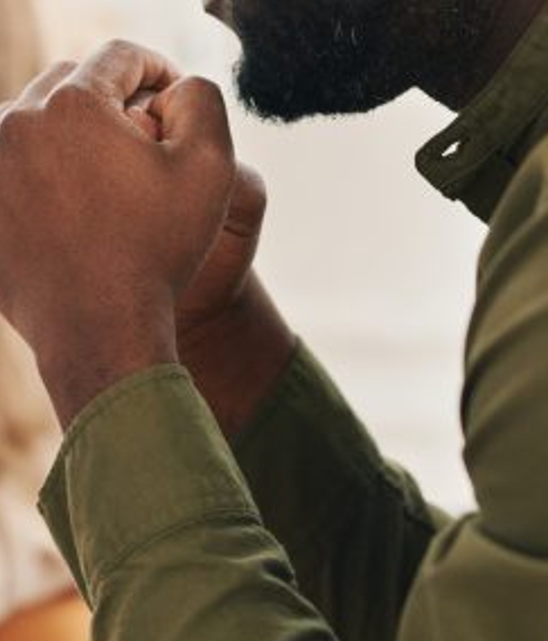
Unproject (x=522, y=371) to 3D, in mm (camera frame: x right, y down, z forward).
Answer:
(86, 18, 763)

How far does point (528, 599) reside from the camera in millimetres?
742

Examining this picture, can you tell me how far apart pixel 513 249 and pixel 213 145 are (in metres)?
0.24

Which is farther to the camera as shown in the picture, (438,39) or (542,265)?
(438,39)

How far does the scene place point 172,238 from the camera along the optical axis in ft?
3.18

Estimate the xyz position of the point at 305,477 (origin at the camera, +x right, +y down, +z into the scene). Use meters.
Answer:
(0.02, 0.09, 1.21)

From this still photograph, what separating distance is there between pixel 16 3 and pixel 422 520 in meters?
0.96

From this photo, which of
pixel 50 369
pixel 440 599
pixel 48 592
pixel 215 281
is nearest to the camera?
pixel 440 599

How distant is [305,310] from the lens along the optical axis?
128 inches

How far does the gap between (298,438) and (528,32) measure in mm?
342

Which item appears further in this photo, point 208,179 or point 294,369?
point 294,369

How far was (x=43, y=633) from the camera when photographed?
1845 millimetres

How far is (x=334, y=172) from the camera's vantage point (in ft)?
10.5

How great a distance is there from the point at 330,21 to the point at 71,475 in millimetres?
249

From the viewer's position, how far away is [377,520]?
122 cm

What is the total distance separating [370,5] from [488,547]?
0.32 m

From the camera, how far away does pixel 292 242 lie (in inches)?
127

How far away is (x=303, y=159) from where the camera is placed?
3197 mm

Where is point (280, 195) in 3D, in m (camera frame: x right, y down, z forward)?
(0.01, -0.18, 3.22)

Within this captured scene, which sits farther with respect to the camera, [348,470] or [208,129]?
[348,470]

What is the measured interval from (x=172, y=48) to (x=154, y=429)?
6.71 ft

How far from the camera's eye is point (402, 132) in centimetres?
318

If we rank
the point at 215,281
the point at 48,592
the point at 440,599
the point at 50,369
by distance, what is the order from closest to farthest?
1. the point at 440,599
2. the point at 50,369
3. the point at 215,281
4. the point at 48,592
